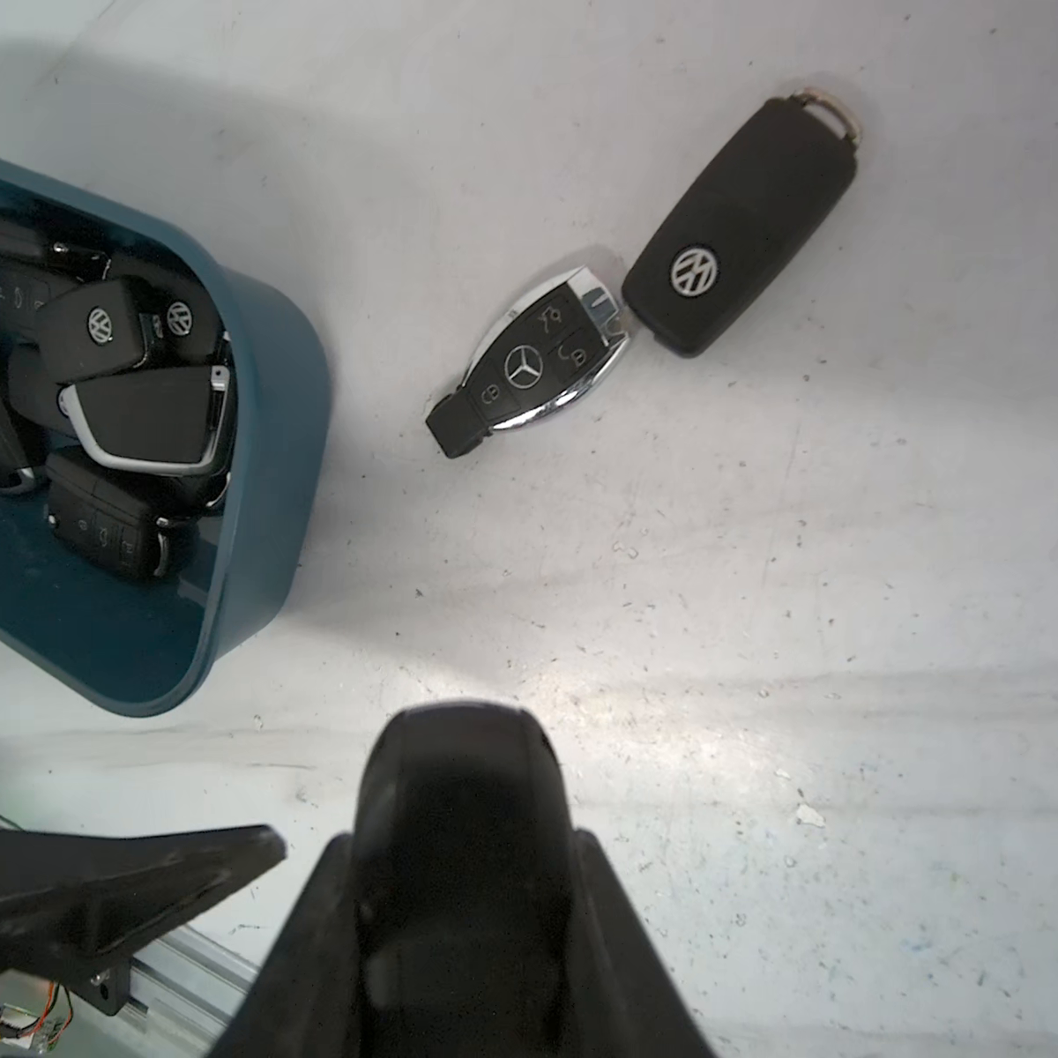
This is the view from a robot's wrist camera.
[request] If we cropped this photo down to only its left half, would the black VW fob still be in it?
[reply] no
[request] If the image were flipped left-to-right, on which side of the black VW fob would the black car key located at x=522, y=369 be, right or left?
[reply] right
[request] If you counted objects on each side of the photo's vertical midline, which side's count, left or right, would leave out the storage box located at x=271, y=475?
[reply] right
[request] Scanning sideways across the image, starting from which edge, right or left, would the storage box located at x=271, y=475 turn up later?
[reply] right
